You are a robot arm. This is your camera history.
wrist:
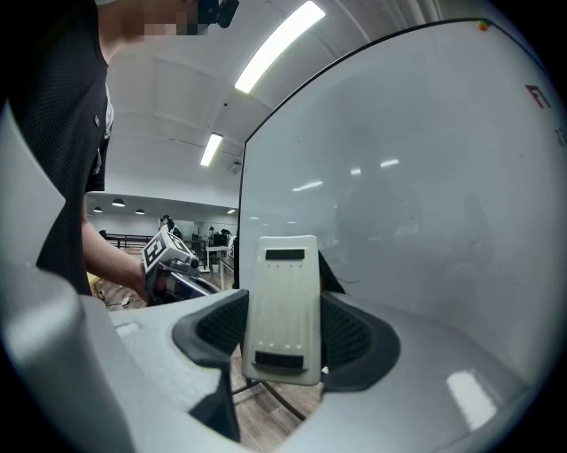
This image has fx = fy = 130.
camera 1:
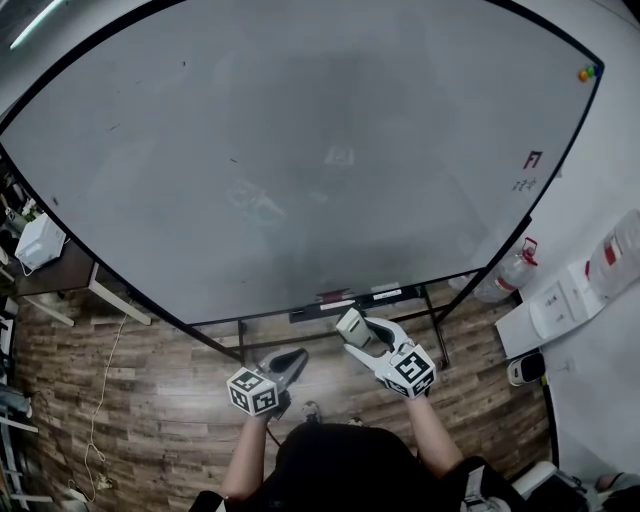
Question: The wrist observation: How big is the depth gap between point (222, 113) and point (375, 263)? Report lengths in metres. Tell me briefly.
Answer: About 2.04 metres.

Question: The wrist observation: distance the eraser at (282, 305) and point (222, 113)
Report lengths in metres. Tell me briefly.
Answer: Straight line: 3.56 metres.

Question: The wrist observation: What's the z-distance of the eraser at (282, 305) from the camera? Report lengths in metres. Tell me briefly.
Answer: Estimated at 0.08 metres.

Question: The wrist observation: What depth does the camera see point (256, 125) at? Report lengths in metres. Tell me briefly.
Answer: 2.67 metres or so.

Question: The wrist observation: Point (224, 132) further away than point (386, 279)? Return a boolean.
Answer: True

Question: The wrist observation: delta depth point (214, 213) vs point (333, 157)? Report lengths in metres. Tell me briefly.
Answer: Just about 4.91 metres.

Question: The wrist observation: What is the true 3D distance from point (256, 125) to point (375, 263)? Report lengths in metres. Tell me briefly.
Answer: Just about 3.54 metres.

